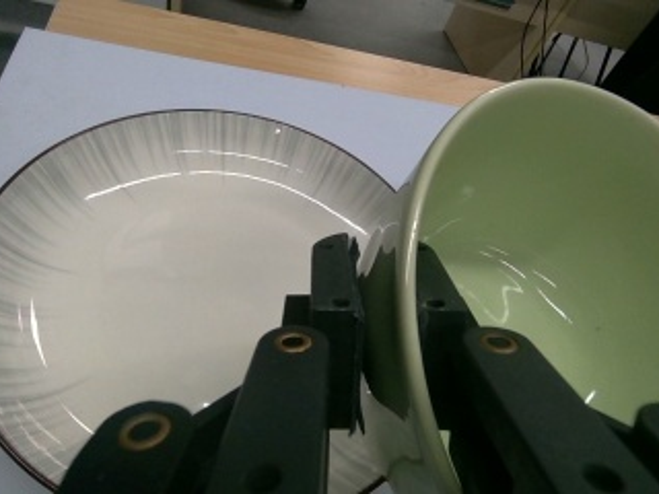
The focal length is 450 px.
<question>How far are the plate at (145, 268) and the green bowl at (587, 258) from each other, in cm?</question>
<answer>16.3</answer>
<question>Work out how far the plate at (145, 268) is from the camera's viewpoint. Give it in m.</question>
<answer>0.186</answer>
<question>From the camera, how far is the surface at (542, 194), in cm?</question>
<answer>12.7</answer>
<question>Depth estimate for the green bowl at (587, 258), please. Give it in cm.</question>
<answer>13.4</answer>
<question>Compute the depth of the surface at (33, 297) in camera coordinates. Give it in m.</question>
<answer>0.156</answer>
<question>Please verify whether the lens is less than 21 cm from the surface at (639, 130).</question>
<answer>Yes</answer>
